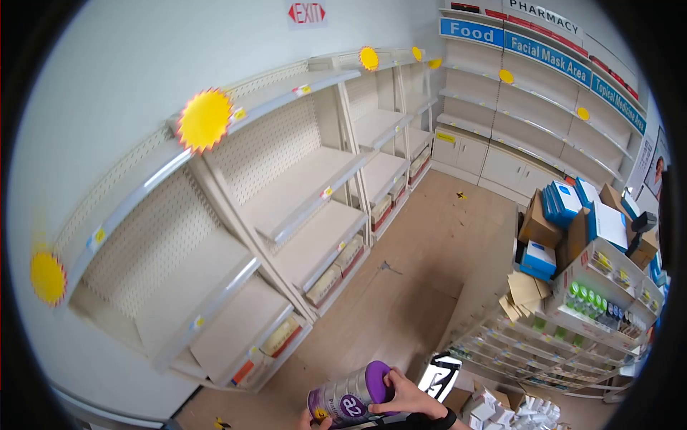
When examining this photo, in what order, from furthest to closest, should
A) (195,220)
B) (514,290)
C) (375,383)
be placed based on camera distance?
(195,220) → (514,290) → (375,383)

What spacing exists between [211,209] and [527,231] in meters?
1.24

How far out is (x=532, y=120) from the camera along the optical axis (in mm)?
1381

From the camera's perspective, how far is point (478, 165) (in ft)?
7.06

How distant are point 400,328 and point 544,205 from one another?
1.16 meters

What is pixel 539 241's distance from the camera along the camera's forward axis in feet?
1.94

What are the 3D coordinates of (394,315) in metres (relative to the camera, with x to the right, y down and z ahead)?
(0.363, 0.654, 1.378)

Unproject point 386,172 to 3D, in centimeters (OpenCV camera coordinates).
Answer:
(36.9, -38.6, 173.5)

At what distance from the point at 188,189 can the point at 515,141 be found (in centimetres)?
278.1

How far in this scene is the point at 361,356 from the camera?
122.4cm

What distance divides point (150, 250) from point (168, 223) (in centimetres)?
13.1

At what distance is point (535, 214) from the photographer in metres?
0.58

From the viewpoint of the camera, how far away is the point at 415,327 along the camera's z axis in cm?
131.6

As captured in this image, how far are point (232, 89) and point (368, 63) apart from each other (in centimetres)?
58.0

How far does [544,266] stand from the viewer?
1.515 ft

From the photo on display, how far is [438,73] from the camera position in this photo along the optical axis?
5.718ft

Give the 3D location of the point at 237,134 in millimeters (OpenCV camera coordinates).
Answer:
(-407, -337, 750)

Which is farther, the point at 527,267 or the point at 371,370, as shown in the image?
the point at 527,267

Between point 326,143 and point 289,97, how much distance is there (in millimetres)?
636

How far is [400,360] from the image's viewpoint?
46.12 inches

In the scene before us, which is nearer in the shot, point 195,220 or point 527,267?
point 527,267

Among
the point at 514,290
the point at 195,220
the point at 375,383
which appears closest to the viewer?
the point at 375,383

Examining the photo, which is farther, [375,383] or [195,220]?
[195,220]
